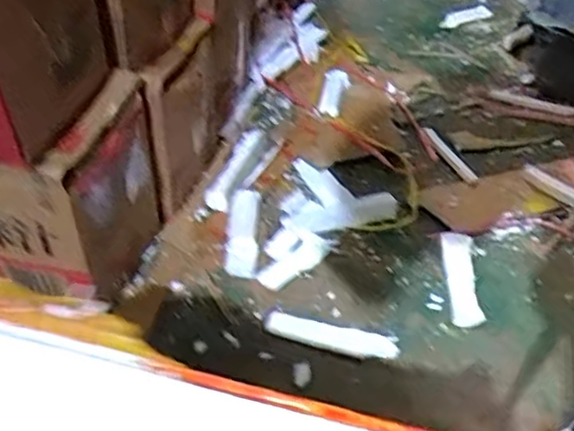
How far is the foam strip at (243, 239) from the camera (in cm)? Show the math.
Edge pixels: (246, 189), (240, 277)
Real size ≈ 10.9 cm
Apparent size = sqrt((246 - 240)^2 + (277 - 189)^2) = 88 px
Focal length ≈ 680 px
Distance = focal length * real size / apparent size = 680 * 10.9 / 88 = 84.2 cm
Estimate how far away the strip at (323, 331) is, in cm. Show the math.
Edge pixels: (262, 321), (399, 353)
Real size ≈ 15.4 cm
Apparent size = sqrt((399 - 262)^2 + (353 - 321)^2) = 141 px
Distance = focal length * real size / apparent size = 680 * 15.4 / 141 = 74.3 cm
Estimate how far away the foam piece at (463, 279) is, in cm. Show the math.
Edge pixels: (454, 232), (470, 328)
Real size ≈ 11.6 cm
Apparent size = sqrt((470 - 454)^2 + (328 - 232)^2) = 97 px
Distance = focal length * real size / apparent size = 680 * 11.6 / 97 = 81.3 cm
